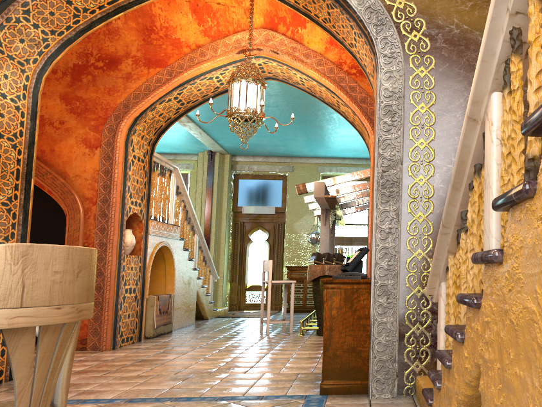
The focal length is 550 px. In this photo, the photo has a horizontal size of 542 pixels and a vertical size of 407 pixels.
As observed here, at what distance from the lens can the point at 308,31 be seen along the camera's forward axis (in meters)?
8.44

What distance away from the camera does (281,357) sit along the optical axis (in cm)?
722

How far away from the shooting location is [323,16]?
6.05 meters

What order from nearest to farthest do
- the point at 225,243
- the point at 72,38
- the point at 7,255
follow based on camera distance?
the point at 7,255 < the point at 72,38 < the point at 225,243

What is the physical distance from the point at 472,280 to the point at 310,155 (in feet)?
43.7

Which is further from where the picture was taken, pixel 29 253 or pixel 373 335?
pixel 373 335

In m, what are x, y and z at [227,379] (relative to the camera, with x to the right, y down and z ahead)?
(-0.39, 1.81, 5.87)

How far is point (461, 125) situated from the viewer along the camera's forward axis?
16.2ft

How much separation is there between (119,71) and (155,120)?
0.87 meters

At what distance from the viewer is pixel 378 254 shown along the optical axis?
15.7ft

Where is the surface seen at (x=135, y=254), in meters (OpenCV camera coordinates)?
(-2.03, 0.83, 9.52)

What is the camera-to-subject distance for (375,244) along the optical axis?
15.8ft

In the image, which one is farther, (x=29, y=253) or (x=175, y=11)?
(x=175, y=11)

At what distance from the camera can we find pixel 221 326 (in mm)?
11638

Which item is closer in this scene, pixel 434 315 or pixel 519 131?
pixel 519 131

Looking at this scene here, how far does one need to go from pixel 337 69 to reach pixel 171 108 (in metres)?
2.74

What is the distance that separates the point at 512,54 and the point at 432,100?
3.02 m

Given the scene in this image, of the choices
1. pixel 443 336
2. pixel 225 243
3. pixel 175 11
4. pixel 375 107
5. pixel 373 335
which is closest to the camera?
pixel 443 336

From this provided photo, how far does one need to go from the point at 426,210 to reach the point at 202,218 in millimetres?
11575

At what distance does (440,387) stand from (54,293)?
2.40m

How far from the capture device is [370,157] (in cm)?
902

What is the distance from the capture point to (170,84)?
28.8ft

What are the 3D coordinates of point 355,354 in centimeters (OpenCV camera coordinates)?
(77, 137, 491)
